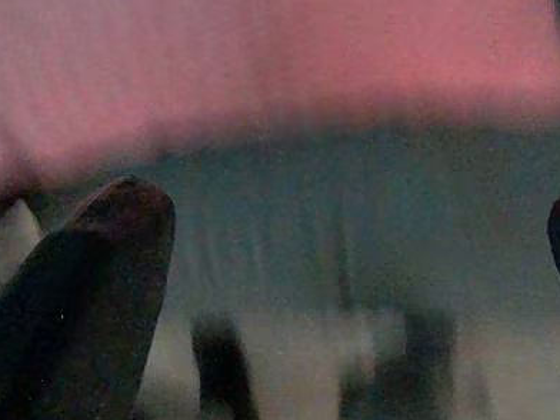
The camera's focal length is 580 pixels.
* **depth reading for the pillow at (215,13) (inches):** 12
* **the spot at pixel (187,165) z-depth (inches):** 15
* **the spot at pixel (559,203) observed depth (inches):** 4
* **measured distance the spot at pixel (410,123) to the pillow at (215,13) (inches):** 5
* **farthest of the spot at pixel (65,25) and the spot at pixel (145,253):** spot at pixel (65,25)
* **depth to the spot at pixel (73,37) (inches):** 13
